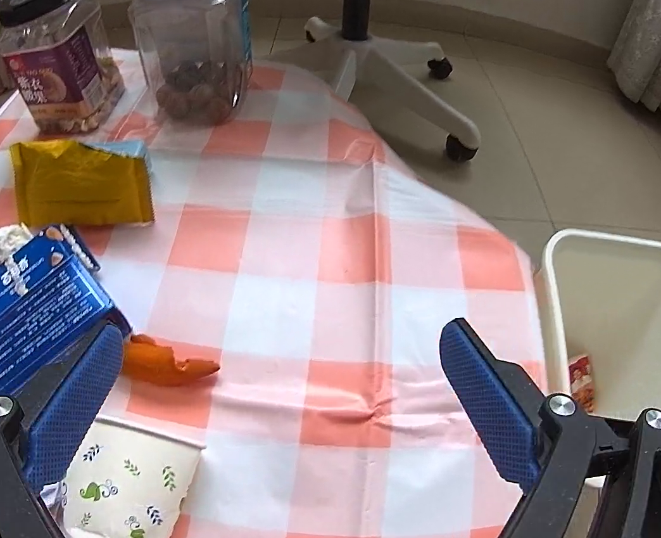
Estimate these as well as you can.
Is the spot at pixel (497, 378) less than 5cm out from the lens?

no

what is distance between the spot at pixel (305, 487) and the spot at pixel (121, 265)
Give it in cm. Just the number.

20.4

How far is the spot at pixel (305, 487) from me, looking through this camera? Give it in cm. Just the number.

20.4

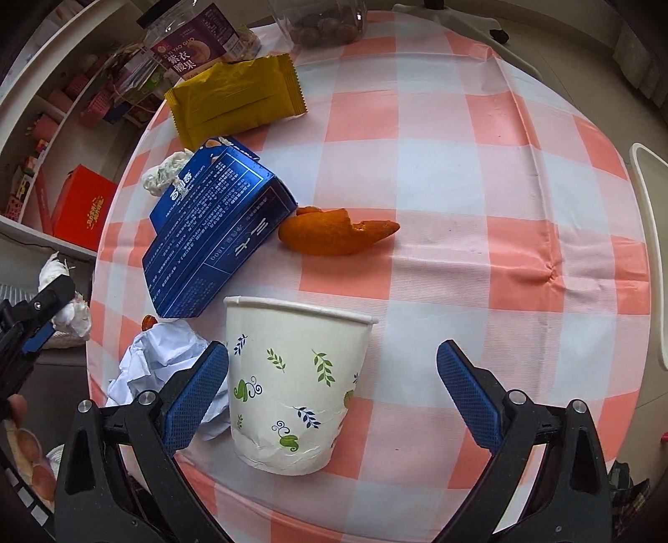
Is the spot at pixel (358, 132) less than 7cm out from the lens?

no

what is distance between the spot at pixel (372, 428) and the spot at pixel (435, 343)
Give it in cm. Just the number.

6.1

How far is the spot at pixel (405, 62) from me, looking through this camera? Give it in cm. Just the number.

17.0

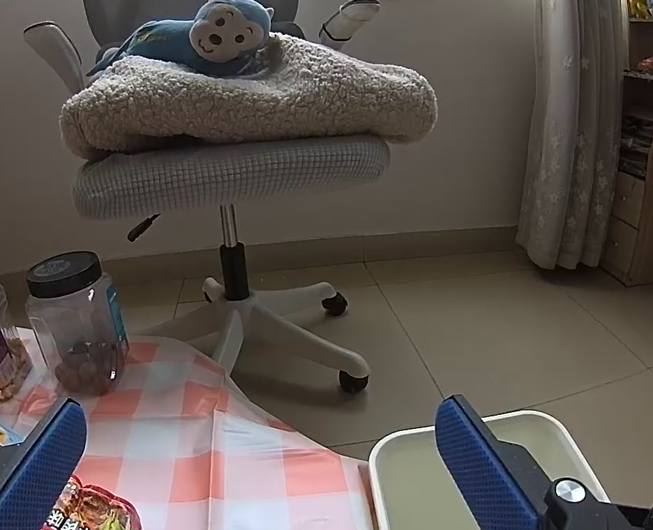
Is the spot at pixel (461, 342) less than 40cm out from the lens?

no

what is distance between the spot at pixel (114, 360) and the spot at pixel (63, 171)
Give it in cm. Just the number.

95.7

How far is the spot at pixel (462, 296) from me, looking through this camera? Give it in cm. Just the number.

121.1

